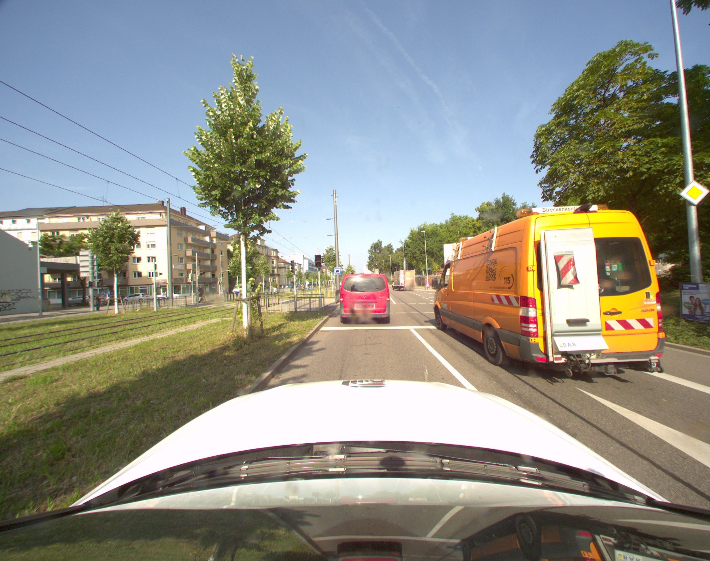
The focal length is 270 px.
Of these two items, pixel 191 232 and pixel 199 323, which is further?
pixel 191 232

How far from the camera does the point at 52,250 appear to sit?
36.0 m

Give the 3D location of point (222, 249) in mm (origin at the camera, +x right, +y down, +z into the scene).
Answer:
(-35218, -7383, 68055)

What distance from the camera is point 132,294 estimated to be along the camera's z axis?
1824 inches

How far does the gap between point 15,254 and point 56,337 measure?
2944 centimetres

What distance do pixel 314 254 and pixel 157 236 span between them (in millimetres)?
50825

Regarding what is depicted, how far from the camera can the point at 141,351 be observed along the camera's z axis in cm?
573

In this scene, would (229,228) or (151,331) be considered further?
(151,331)

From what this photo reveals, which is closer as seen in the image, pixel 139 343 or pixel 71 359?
pixel 71 359

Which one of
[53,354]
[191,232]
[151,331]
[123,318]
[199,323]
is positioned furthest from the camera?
[191,232]

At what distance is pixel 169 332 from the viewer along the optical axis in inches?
346

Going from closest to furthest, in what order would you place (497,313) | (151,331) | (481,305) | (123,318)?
(497,313) → (481,305) → (151,331) → (123,318)

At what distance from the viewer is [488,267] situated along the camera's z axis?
198 inches

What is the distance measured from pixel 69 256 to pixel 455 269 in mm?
48143

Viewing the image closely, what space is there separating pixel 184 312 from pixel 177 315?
5.21ft

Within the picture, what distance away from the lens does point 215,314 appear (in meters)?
14.3

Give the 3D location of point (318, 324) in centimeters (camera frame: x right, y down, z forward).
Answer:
(-145, 155, 917)

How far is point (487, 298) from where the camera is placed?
5.00 m

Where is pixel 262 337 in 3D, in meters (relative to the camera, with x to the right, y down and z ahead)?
(-2.55, 1.52, 6.96)

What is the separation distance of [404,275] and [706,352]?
33811mm

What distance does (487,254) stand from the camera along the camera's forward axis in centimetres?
512

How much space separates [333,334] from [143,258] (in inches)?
2326

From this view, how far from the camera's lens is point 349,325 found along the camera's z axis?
946 centimetres
